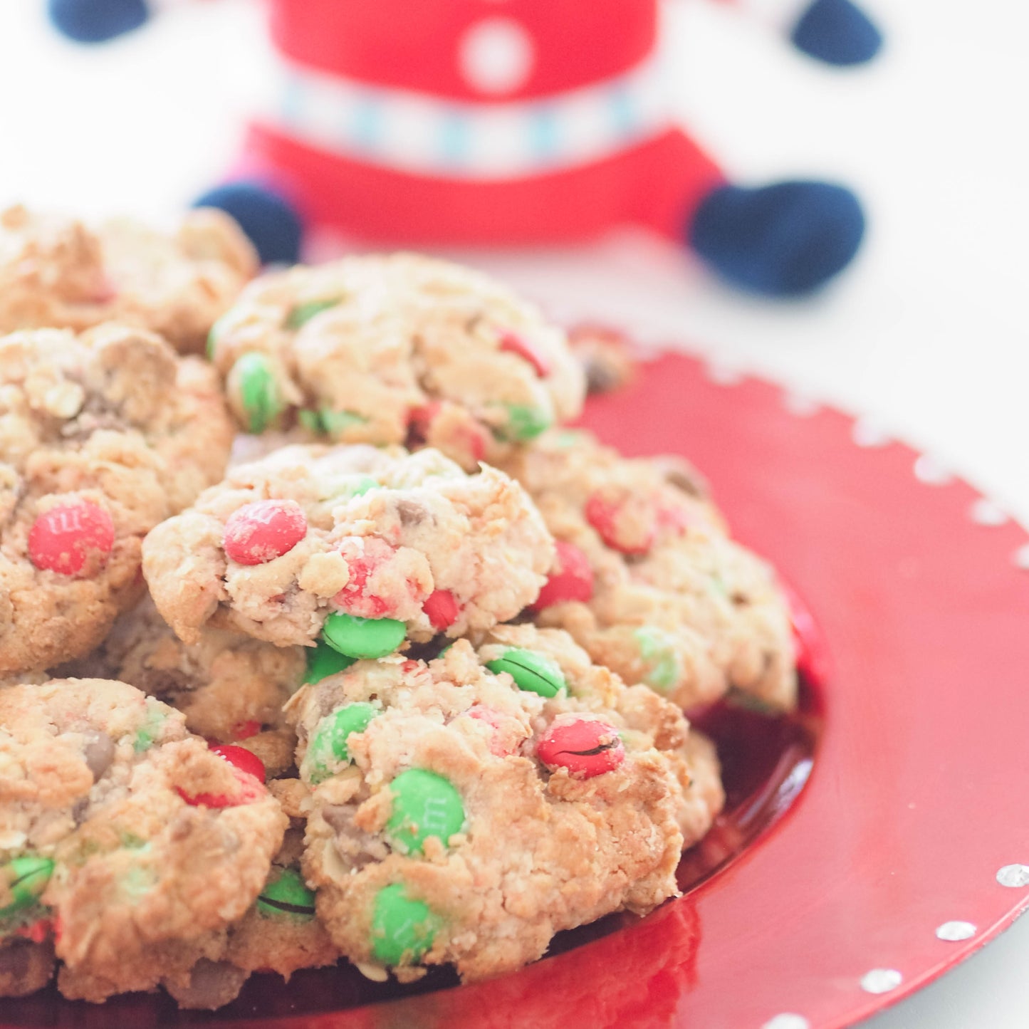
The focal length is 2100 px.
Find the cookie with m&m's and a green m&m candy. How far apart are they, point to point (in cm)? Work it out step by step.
Cookie with m&m's: at (490, 800), depth ≈ 32.7 cm
Green m&m candy: at (423, 810), depth ≈ 32.4 cm
Offset across the image ≈ 1.0 cm
Depth offset = 32.7 - 32.4 = 0.3 cm
Distance = √(offset across the image² + depth offset²) = √(1.0² + 0.3²) = 1.0 cm
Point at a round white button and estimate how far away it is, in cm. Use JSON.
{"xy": [496, 55], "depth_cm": 53.8}
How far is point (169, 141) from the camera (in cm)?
66.3
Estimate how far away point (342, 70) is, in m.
0.541
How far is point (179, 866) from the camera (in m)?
0.316
